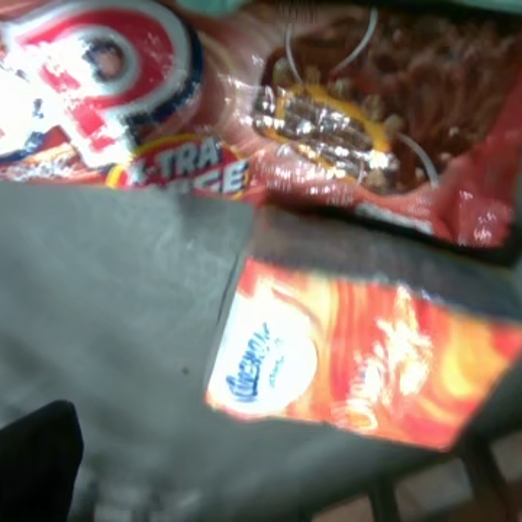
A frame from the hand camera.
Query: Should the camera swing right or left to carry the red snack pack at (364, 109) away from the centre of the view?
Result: Left.
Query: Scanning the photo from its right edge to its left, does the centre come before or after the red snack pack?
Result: After.
